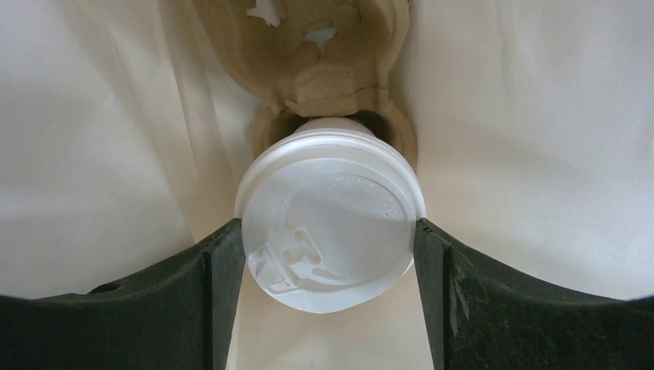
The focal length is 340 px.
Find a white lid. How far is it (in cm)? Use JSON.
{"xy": [330, 207], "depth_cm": 14.1}
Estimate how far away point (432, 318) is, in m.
0.119
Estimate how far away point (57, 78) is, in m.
0.208
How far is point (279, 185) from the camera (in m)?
0.136
